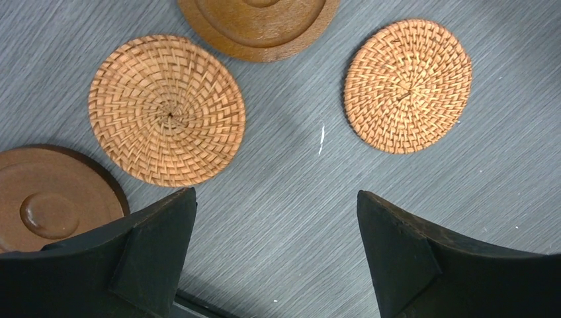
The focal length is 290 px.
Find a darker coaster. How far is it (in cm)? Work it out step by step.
Location: (258, 30)
Opposite edges: (195, 31), (323, 31)
Span in pixels = 323 - 195 = 128 px
Physical span ≈ 8.4 cm
Depth = focal length × physical span / span in pixels = 290 × 8.4 / 128 = 19.0 cm
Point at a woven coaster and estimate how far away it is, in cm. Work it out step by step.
Location: (407, 84)
Opposite edges: (359, 134), (455, 38)
Span in pixels = √((455 - 359)² + (134 - 38)²) = 136 px
Physical span ≈ 9.7 cm
Depth = focal length × physical span / span in pixels = 290 × 9.7 / 136 = 20.7 cm
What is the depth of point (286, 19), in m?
0.19
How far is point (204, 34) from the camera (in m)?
0.18
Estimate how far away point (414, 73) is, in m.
0.21
